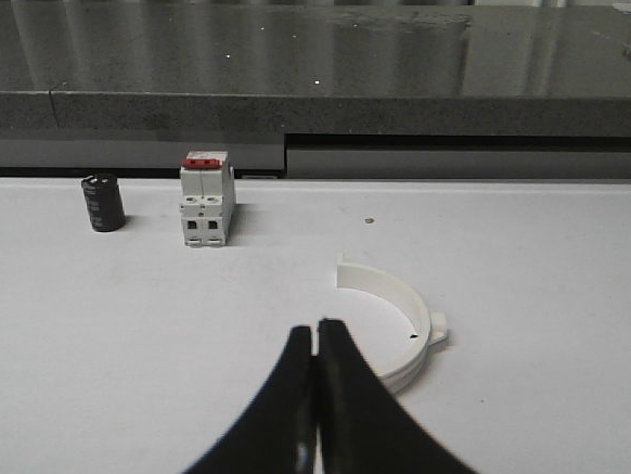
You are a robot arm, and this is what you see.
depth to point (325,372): 3.7 in
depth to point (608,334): 14.9 in
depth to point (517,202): 21.3 in
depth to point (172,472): 11.3 in
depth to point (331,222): 20.0 in
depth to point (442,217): 20.3 in
